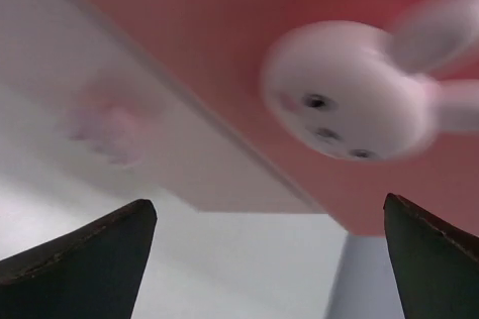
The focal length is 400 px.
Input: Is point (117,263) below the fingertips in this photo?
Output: Yes
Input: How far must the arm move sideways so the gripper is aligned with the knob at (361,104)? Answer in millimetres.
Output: Right: 24 millimetres
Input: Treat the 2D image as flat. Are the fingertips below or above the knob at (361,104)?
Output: Below
